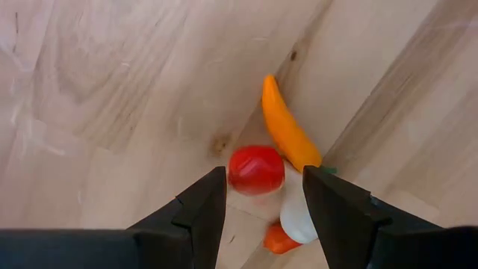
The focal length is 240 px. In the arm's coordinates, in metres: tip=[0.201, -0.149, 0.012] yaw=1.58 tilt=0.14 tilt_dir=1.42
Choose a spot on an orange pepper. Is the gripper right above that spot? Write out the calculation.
Orange pepper: at (288, 134)
Where the gripper would land: (263, 179)
Error right in the image ≈ 0.014 m
Error up in the image ≈ 0.017 m
Image right, in the arm's axes = (cos(yaw), sin(yaw)) = (cos(1.58), sin(1.58)) = (-0.009, 1.000)
Image up, in the arm's axes = (-sin(yaw), cos(yaw)) = (-1.000, -0.009)
Move = error right × image right + error up × image up = 0.014 × (-0.009, 1.000) + 0.017 × (-1.000, -0.009) = (-0.017, 0.014) m
New position = tip + move = (0.201, -0.149) + (-0.017, 0.014) = (0.184, -0.135) m
Distance to move = √((-0.017)² + 0.014²) = 0.022 m
Lined up (within 0.02 m)? 0.022 ≥ 0.02, so no
